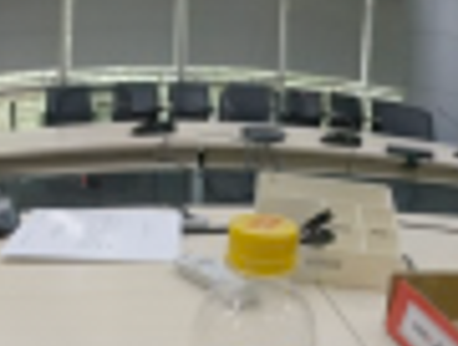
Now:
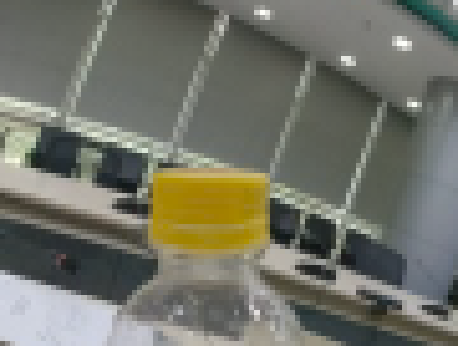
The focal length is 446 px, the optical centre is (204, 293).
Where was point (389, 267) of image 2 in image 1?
[418, 125]
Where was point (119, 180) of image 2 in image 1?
[135, 113]
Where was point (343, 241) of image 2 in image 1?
[371, 113]
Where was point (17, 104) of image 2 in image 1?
[16, 77]
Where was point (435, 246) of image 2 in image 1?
[457, 96]
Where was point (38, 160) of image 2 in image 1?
[52, 118]
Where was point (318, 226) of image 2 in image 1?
[342, 103]
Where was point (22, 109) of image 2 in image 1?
[22, 80]
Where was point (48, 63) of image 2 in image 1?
[31, 31]
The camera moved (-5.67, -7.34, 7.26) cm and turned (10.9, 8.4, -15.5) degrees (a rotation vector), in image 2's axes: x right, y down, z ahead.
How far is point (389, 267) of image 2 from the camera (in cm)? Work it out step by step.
Match in image 1: (418, 125)
Lens distortion: too large to triangulate
Estimated depth: about 356.6 cm
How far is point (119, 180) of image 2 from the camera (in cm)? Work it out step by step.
Match in image 1: (135, 113)
Lens distortion: too large to triangulate
Estimated depth: about 471.3 cm
